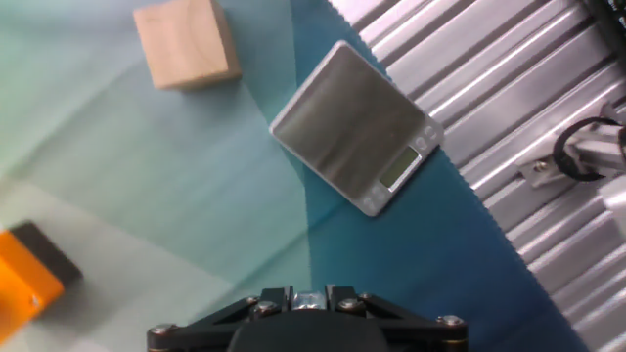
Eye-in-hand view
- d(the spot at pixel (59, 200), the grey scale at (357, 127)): 0.284 metres
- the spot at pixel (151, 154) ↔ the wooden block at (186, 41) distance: 0.120 metres
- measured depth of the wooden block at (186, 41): 0.338 metres
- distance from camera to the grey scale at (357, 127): 0.391 metres
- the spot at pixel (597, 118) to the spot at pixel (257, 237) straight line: 0.314 metres
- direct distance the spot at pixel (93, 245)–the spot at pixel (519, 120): 0.414 metres
